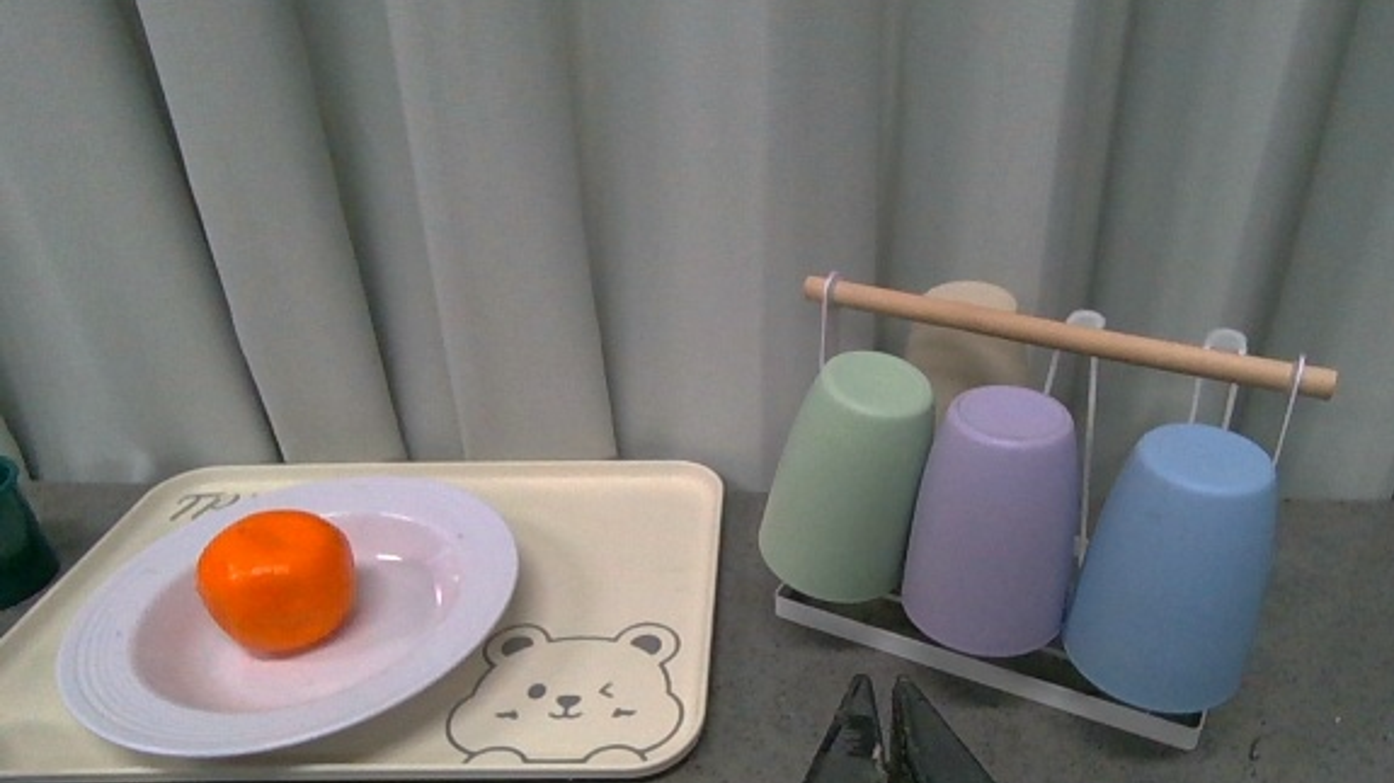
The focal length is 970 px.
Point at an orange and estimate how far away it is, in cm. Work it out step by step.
Location: (277, 570)
Opposite edges: (248, 516), (313, 646)
Span in pixels = sqrt((313 - 248)**2 + (646 - 516)**2) = 145 px
Actual span ~ 7.6 cm
Distance = focal length * actual span / span in pixels = 970 * 7.6 / 145 = 50.8 cm
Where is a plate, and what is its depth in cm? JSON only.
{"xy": [149, 672], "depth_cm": 47.2}
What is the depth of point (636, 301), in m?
0.610
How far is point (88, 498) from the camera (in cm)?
66.7
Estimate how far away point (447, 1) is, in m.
0.484
